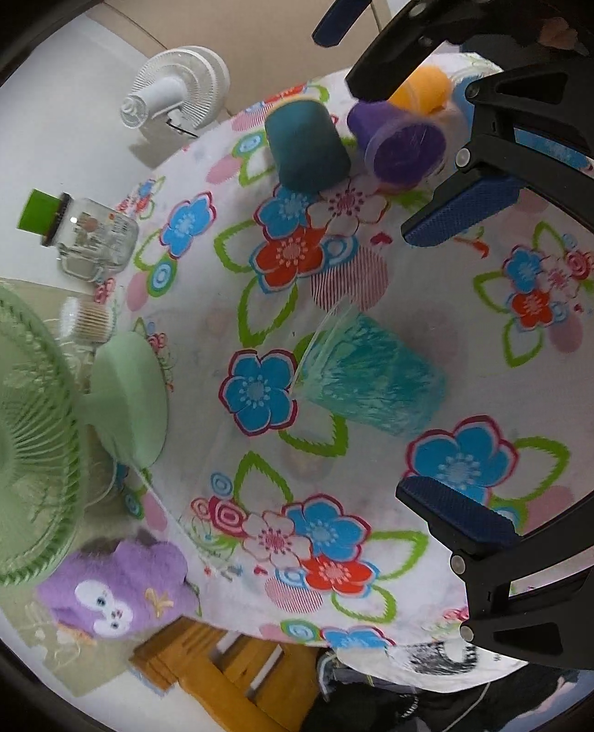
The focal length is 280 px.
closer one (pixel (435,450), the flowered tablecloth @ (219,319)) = pixel (435,450)
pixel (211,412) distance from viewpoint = 0.265 m
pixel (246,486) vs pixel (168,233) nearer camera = pixel (246,486)
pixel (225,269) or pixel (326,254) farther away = pixel (225,269)
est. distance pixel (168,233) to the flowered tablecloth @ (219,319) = 0.158 m
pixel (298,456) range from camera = 0.229 m
